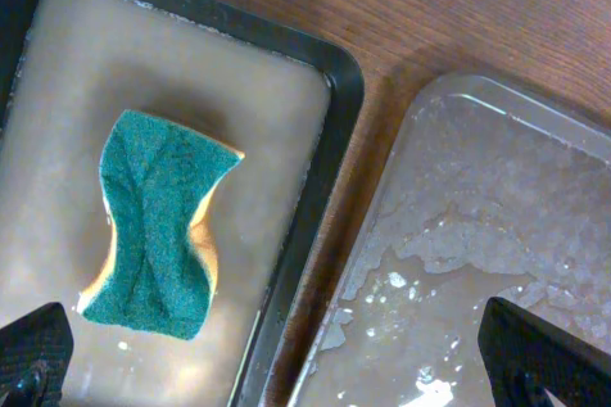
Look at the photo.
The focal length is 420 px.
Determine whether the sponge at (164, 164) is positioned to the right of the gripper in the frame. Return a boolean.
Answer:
false
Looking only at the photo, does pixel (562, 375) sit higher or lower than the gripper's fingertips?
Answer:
lower
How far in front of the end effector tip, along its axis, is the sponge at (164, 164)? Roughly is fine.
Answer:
13 cm
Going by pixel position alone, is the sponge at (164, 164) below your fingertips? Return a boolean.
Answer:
false
